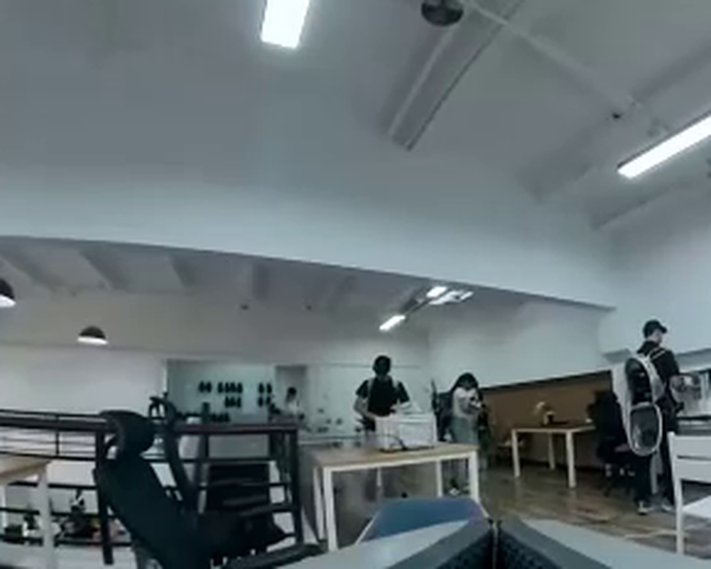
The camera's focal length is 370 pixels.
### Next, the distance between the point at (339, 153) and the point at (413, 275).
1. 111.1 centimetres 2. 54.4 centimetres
1

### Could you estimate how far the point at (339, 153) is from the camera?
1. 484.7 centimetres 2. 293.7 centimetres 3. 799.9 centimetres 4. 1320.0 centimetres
2

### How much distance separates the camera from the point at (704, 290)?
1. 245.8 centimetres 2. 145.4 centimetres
1

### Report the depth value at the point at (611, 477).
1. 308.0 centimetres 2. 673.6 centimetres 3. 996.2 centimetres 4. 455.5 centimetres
1

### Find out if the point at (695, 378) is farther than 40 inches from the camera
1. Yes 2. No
1

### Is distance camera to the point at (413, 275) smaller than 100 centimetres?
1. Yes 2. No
2

